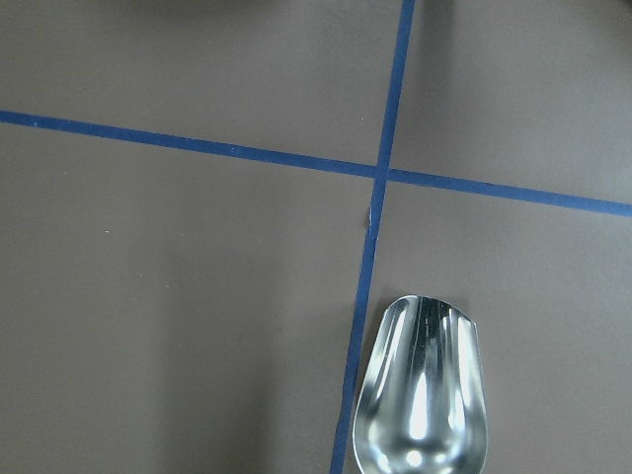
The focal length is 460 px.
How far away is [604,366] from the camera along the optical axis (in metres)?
0.37

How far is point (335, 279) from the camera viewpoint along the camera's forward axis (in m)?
0.37

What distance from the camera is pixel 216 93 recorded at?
14.77 inches

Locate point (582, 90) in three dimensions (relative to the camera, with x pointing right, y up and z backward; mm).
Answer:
(215, 118, -370)

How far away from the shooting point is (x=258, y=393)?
369 mm

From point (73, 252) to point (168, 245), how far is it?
0.08 metres

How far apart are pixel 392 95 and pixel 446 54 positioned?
55 millimetres

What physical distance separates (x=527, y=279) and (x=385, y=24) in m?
0.24

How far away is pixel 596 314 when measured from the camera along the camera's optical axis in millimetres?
367

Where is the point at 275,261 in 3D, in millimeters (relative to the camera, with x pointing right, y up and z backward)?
(-34, -21, -371)

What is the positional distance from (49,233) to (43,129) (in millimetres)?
86

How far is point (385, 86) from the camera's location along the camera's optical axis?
37.3 cm

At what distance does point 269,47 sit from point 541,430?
0.38 m

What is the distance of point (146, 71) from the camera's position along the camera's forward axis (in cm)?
37.7

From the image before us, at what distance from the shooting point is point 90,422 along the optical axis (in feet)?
1.22

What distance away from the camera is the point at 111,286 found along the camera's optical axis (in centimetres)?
37.3

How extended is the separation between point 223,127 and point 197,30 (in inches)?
3.32

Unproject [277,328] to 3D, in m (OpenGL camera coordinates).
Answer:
(-0.032, -0.075, -0.370)
